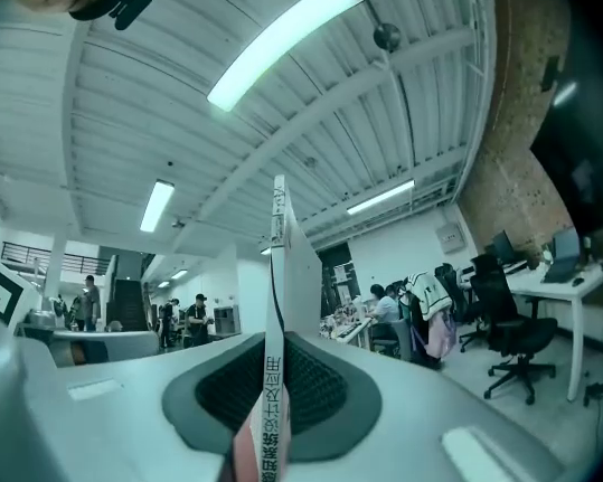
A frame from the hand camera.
What depth does the camera see the point at (359, 182) at?
Answer: roughly 2.83 m
what depth is the point at (314, 104) at
Answer: roughly 1.36 m
Depth reading at the point at (349, 138)?
Answer: roughly 1.94 m
Is it the case that the point at (422, 229) is closer to the camera than the point at (238, 135)? Reply YES or NO.
Answer: NO
Looking at this photo, what's the depth of the point at (132, 147)?
Answer: roughly 1.14 m
At what distance from the camera does the point at (248, 320) appear?
Answer: roughly 3.14 m
